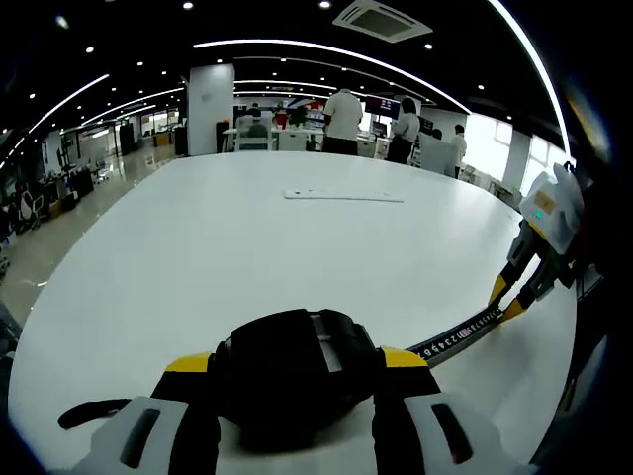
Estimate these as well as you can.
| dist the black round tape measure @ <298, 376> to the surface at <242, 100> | 7.15 m |
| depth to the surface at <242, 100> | 5.08 m |
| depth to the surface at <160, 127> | 4.01 m |
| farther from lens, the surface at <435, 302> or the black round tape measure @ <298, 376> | the surface at <435, 302> |
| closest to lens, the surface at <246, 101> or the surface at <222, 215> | the surface at <222, 215> |
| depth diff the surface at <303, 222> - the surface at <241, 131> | -2.08 m |
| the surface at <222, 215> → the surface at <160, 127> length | 6.33 m |
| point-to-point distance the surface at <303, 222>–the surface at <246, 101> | 6.90 m |
